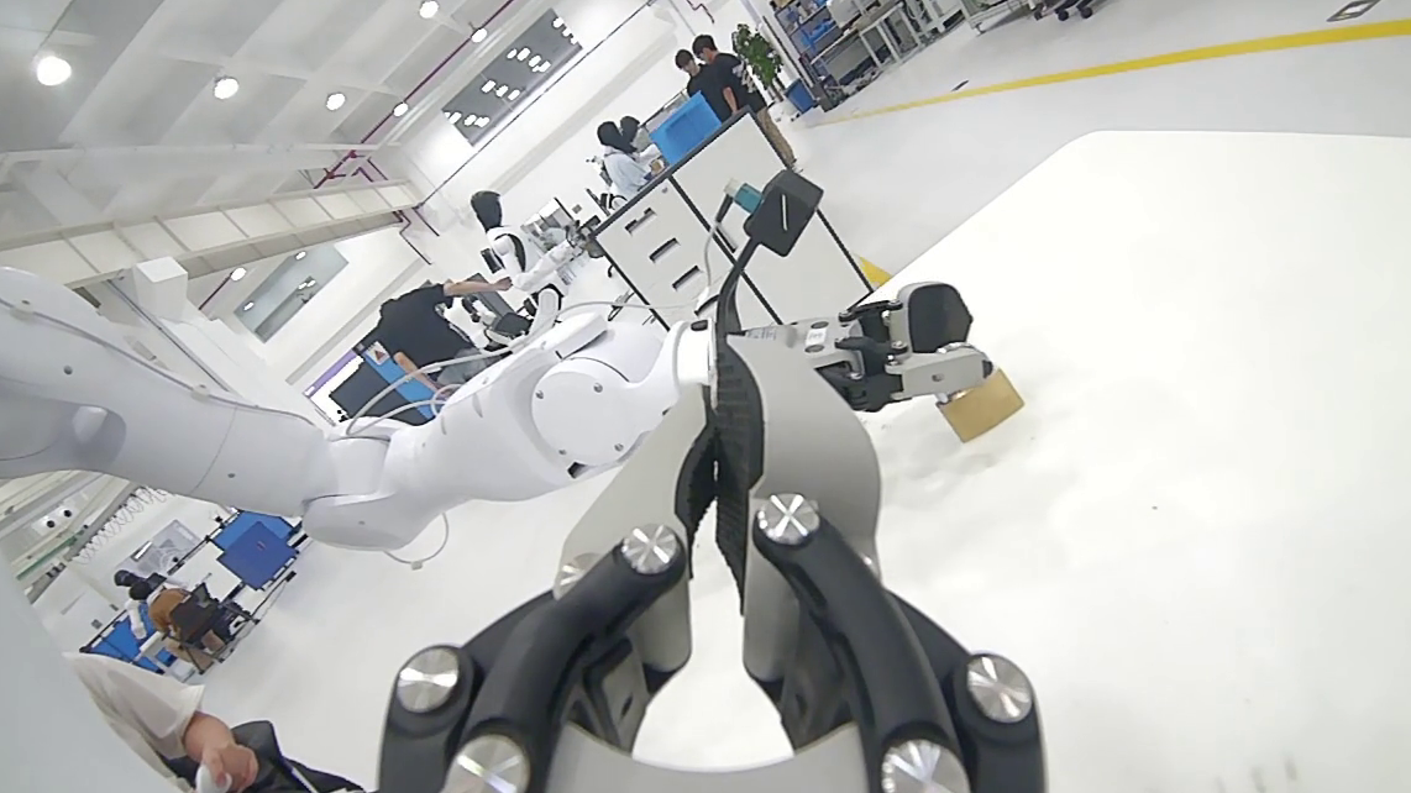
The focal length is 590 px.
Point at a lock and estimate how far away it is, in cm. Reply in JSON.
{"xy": [985, 400], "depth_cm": 36.6}
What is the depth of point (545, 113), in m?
5.683
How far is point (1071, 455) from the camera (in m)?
0.312
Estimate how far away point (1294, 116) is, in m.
1.469
